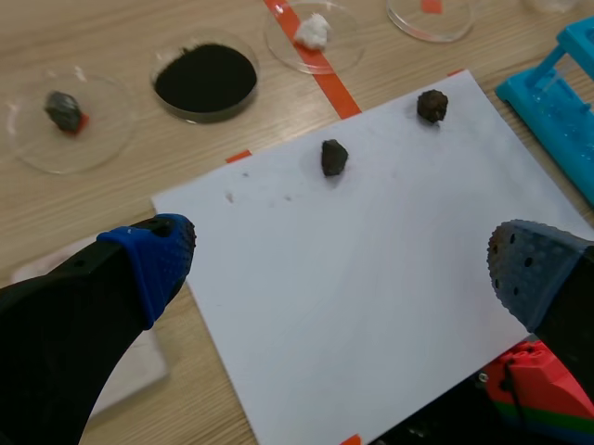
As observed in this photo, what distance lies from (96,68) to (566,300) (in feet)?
1.135

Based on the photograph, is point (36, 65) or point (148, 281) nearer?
point (148, 281)

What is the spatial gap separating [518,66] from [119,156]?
36.7 centimetres

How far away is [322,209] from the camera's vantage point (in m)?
0.271

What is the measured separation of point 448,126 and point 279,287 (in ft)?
0.658

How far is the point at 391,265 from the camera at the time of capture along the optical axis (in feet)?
0.857

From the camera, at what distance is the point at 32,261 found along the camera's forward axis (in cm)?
23.7

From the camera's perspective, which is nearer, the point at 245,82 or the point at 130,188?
the point at 130,188

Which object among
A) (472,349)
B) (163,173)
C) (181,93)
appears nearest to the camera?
(472,349)

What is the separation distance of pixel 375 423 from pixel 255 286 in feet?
0.374

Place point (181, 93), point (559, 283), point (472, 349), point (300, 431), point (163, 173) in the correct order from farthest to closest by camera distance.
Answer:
point (181, 93)
point (163, 173)
point (472, 349)
point (300, 431)
point (559, 283)

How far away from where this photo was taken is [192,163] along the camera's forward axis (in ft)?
0.899

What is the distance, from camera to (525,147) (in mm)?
312

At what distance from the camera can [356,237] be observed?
26.6cm

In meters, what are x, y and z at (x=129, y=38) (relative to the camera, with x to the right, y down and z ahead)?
(-0.147, -0.164, 0.311)

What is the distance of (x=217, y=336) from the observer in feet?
0.760

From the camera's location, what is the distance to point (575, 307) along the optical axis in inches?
3.11

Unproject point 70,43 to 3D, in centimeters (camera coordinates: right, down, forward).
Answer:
(-19.3, -15.6, 30.2)

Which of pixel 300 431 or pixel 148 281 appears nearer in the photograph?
pixel 148 281

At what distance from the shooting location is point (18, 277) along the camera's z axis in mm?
219

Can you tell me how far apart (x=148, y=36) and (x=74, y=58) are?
0.063m

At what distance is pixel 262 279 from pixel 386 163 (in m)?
0.135

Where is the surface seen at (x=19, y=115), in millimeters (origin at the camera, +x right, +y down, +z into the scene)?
(-213, -86, 273)
